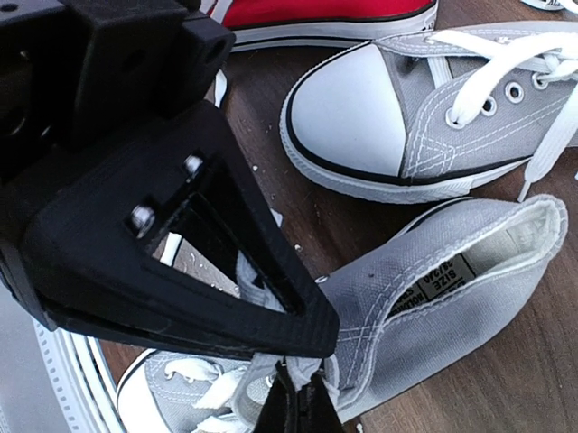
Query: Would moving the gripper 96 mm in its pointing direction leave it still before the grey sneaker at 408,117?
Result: No
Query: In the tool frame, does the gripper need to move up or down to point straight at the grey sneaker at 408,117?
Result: Up
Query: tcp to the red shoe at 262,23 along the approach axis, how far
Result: 14 cm
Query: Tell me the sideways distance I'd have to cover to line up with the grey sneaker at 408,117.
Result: Right 4 cm
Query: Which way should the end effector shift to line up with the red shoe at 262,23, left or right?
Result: Left
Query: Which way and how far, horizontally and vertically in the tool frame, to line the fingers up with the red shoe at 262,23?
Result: Left 2 cm, up 13 cm
